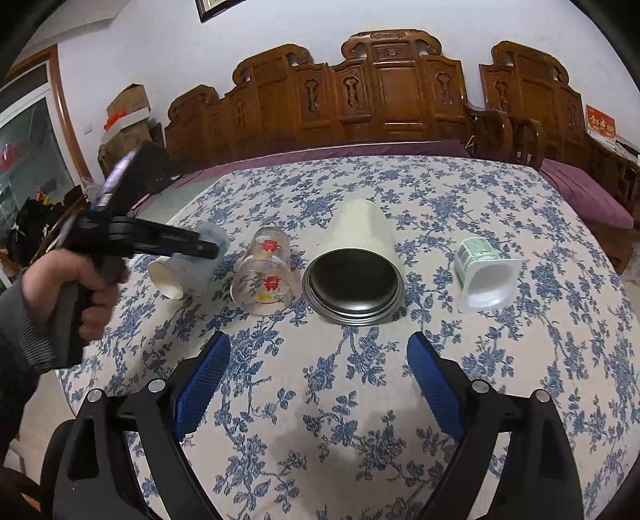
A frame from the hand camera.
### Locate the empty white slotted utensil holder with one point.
empty white slotted utensil holder not visible

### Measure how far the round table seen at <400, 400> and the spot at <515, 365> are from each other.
around 4.6 in

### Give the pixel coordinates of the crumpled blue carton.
not in this picture

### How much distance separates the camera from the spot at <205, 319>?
around 11.3 in

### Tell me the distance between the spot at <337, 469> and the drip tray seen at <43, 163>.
drip tray not found

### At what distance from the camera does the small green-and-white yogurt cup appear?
around 7.7 in

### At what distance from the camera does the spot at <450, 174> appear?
around 18.1 in

